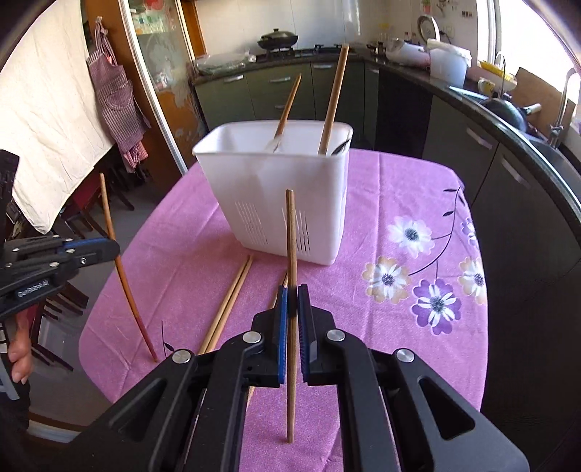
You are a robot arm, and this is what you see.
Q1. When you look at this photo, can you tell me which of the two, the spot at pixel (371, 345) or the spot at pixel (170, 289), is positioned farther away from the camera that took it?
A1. The spot at pixel (170, 289)

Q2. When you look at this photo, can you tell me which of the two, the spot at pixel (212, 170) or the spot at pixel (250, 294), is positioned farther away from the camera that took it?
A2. The spot at pixel (250, 294)

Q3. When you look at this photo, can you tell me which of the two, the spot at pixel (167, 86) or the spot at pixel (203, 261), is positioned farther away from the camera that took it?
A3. The spot at pixel (167, 86)

